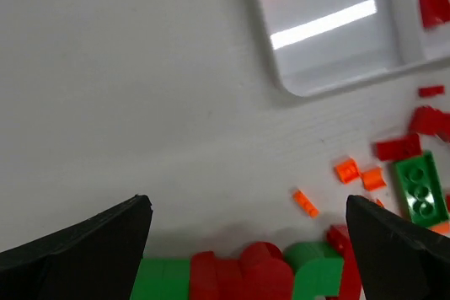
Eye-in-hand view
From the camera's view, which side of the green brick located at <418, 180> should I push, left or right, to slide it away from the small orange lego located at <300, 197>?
Left
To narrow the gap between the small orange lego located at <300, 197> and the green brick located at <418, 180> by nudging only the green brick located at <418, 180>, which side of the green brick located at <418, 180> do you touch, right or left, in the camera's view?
Right
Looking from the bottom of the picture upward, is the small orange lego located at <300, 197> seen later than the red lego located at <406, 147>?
No
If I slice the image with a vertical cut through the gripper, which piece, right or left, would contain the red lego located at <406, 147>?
Right
